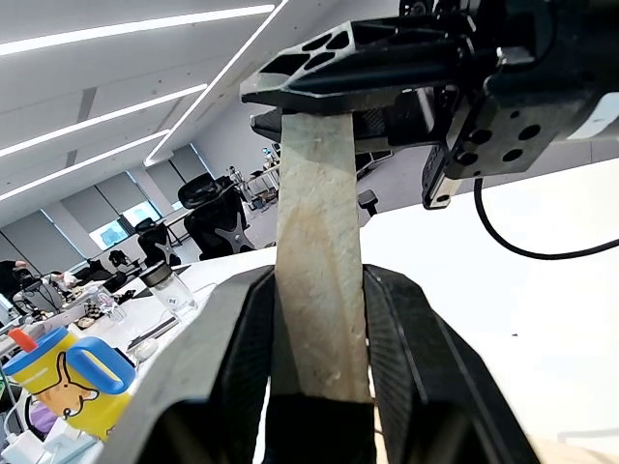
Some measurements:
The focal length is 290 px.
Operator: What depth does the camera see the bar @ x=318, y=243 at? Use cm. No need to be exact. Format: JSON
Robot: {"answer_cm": 9}
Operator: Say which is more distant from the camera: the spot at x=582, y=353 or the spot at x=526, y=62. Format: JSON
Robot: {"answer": "spot at x=582, y=353"}
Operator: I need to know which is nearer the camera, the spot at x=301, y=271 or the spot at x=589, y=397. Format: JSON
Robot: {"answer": "spot at x=301, y=271"}
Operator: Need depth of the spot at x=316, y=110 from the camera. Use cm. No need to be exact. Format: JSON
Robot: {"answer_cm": 11}
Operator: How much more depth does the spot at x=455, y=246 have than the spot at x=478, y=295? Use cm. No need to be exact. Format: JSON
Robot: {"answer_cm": 11}
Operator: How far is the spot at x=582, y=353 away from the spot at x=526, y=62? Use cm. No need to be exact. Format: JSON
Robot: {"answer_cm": 27}
